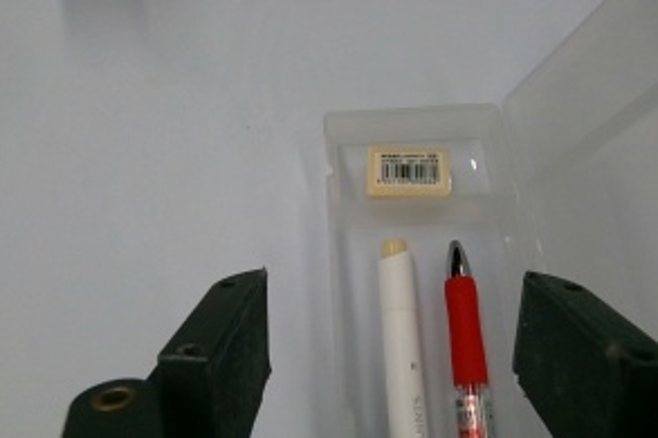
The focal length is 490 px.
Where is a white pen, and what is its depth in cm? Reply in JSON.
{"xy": [403, 338], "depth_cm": 16.9}
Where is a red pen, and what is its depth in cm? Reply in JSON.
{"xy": [470, 338], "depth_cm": 16.8}
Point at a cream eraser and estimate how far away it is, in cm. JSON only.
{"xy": [409, 171], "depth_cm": 19.1}
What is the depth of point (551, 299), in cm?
8.8
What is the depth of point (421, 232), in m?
0.197
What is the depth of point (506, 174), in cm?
20.7
